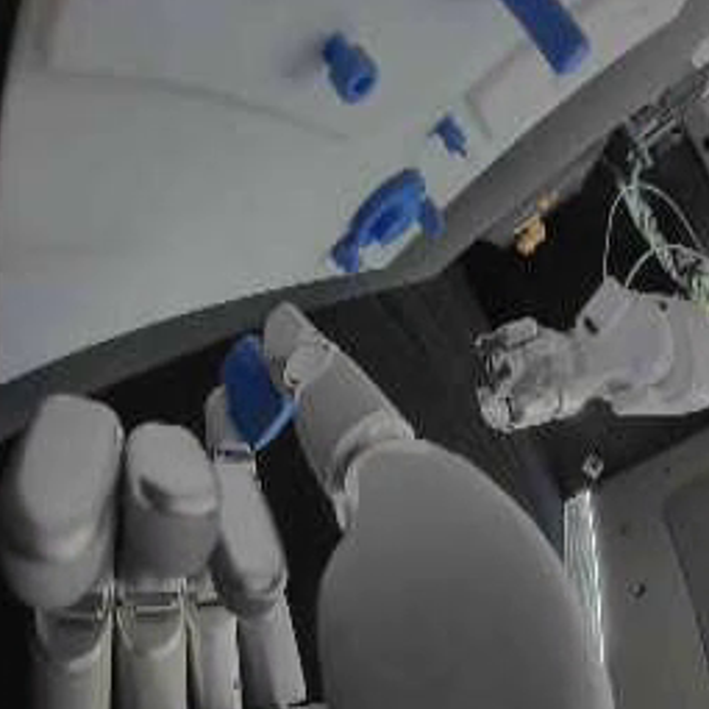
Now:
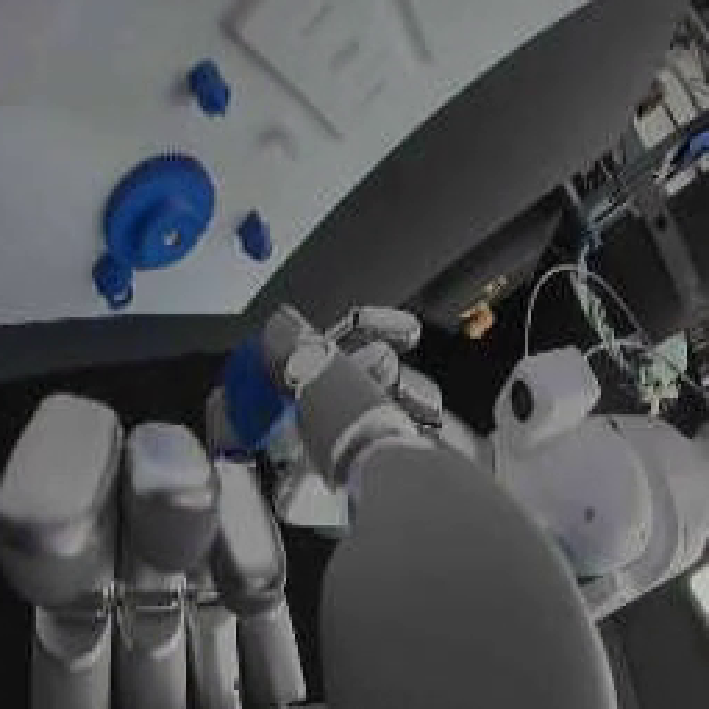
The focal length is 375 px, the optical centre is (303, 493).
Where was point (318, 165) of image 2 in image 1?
[472, 158]
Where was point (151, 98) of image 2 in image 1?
[413, 132]
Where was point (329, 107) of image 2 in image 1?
[495, 126]
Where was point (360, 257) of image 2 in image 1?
[467, 208]
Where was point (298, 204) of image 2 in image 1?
[451, 184]
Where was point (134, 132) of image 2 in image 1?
[395, 152]
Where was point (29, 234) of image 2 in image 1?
[309, 220]
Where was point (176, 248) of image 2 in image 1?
[396, 230]
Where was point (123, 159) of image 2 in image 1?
[382, 170]
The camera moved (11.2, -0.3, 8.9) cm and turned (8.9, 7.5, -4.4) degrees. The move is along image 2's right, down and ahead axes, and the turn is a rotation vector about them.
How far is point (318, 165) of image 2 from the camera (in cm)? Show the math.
Match in image 1: (472, 158)
Lens distortion: too large to triangulate
Depth ≈ 20.9 cm
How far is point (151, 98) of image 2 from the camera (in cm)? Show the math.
Match in image 1: (413, 132)
Lens distortion: too large to triangulate
Depth ≈ 11.4 cm
